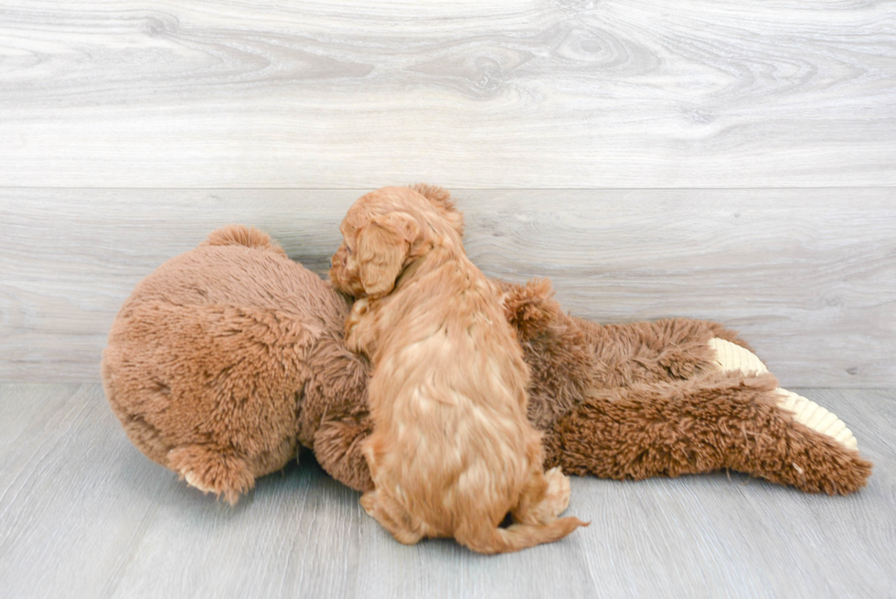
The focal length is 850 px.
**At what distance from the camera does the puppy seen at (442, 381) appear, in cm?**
60.0 centimetres.

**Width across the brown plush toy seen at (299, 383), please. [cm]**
24.2 centimetres.

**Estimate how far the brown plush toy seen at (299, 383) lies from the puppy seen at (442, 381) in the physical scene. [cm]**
12.6 centimetres.

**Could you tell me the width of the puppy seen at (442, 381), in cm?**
11.5 centimetres.

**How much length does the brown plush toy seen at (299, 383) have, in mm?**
606 millimetres.

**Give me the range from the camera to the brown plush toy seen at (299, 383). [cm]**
65.8 centimetres.

